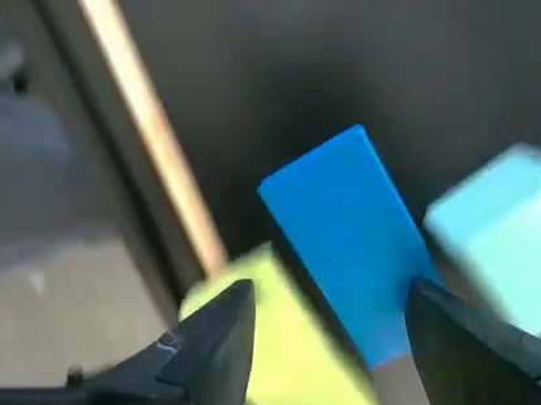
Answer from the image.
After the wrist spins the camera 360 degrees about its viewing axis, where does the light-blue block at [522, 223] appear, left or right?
Right

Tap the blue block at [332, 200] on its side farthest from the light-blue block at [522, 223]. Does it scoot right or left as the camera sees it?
Right

